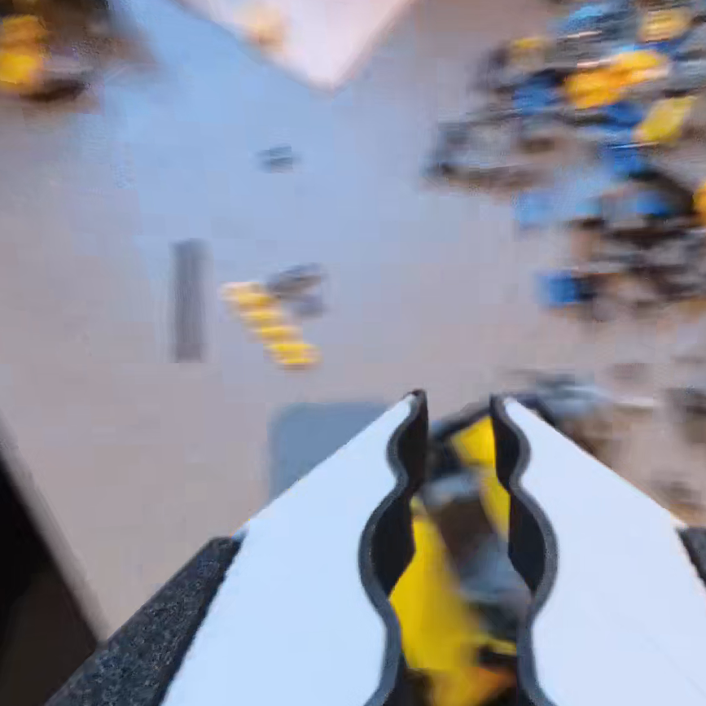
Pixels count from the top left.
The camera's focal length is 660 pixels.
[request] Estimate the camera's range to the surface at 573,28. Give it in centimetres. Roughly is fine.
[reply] about 29 cm
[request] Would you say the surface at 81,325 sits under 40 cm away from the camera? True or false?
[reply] true
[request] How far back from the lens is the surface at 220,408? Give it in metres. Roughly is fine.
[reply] about 0.26 m
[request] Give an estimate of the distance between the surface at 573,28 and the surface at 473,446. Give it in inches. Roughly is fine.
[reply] about 8 in
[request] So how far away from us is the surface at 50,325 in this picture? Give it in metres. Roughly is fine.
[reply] about 0.28 m
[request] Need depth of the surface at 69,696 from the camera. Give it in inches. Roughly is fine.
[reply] about 3 in
